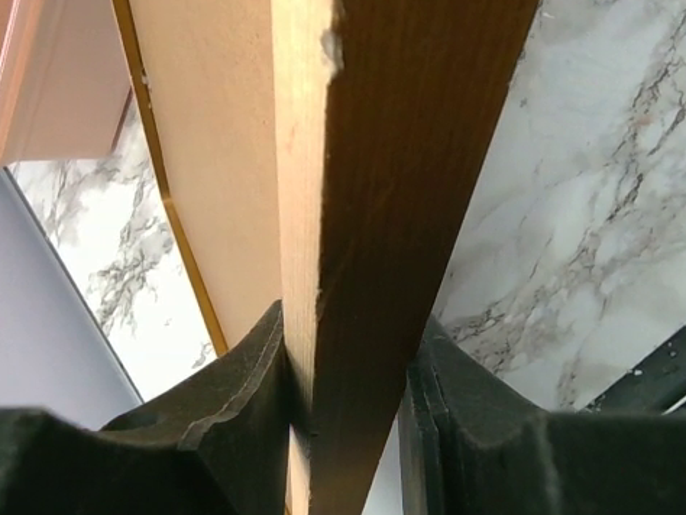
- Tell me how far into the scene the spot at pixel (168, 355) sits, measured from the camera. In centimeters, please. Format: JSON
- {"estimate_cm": 53.6}
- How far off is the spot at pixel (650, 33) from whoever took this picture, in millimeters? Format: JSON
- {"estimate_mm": 285}
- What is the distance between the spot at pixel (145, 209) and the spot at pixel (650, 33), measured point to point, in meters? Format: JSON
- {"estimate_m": 0.439}
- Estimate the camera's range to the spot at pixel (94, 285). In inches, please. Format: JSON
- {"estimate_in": 23.6}
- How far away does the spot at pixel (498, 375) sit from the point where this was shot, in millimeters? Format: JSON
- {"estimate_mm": 349}
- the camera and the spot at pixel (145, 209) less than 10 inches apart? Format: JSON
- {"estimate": false}
